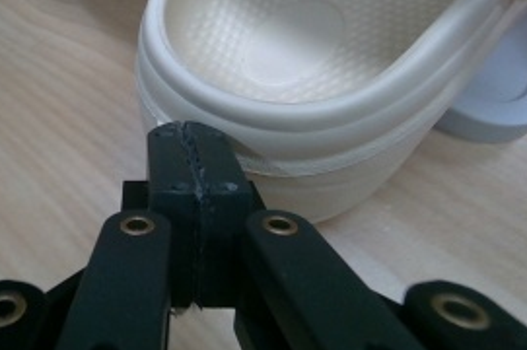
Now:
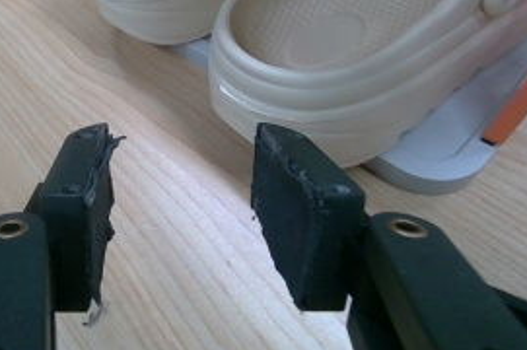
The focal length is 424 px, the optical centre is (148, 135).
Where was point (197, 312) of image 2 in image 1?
hidden
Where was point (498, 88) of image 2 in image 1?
out of view
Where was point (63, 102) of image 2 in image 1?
[21, 61]
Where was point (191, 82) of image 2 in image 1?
hidden
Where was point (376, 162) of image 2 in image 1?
hidden
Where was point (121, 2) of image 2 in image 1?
out of view
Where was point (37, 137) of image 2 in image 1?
out of view
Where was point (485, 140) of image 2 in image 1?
out of view
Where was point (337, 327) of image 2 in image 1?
hidden
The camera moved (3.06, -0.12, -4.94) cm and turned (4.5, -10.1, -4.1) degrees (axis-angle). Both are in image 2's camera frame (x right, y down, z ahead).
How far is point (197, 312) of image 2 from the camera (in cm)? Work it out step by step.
Same point in image 1: hidden, so can't triangulate
Depth ≈ 17.3 cm
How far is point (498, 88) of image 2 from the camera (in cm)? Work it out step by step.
Same point in image 1: out of view, so can't triangulate
Depth ≈ 18.3 cm
